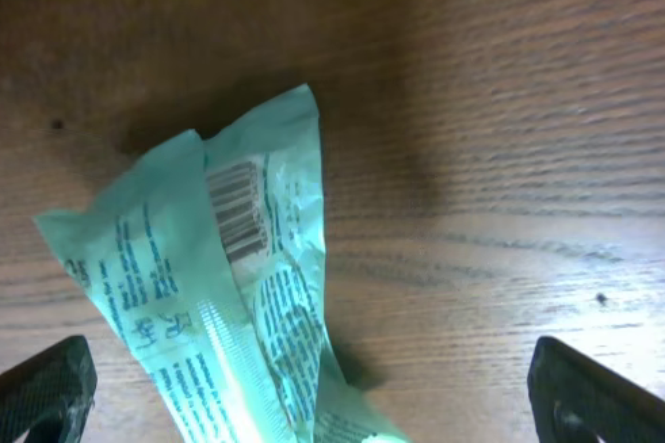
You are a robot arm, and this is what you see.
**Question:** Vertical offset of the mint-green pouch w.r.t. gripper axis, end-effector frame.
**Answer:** 15 millimetres up

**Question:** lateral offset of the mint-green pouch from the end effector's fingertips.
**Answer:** 30 millimetres to the left

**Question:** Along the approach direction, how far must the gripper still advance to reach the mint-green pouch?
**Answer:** 19 millimetres

